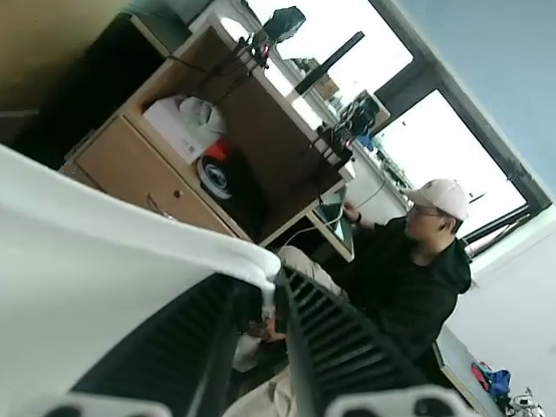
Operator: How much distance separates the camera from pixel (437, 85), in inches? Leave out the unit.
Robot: 108.3
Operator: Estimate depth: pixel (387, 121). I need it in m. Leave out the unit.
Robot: 2.880
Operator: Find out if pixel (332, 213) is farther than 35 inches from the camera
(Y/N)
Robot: Y
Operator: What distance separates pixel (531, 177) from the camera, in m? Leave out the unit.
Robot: 2.716
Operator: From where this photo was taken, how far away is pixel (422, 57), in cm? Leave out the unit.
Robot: 269.9
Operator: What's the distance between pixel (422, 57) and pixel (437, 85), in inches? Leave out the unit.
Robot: 7.7
